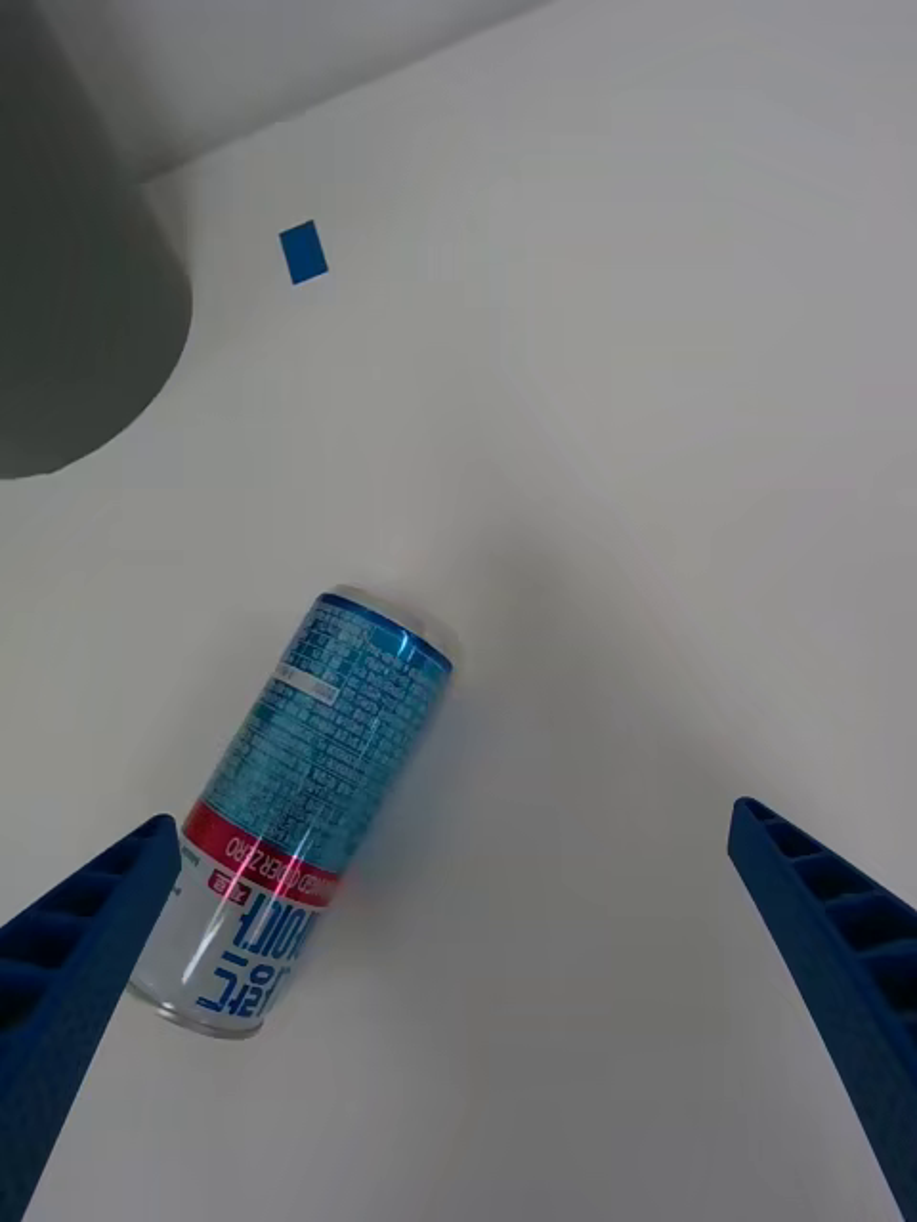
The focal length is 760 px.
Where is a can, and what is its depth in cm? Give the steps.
Pixel: (308, 812)
Edges: (214, 770), (358, 849)
Size in the image = √((358 - 214)² + (849 - 770)²) = 164 px
Physical size ≈ 5.1 cm
Depth = focal length · physical size / size in the image = 760 · 5.1 / 164 = 23.6 cm
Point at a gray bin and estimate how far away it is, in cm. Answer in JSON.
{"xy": [65, 289], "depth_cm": 29.1}
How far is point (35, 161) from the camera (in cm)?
26.2
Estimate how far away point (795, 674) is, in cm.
25.5
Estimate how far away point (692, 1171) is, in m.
0.212
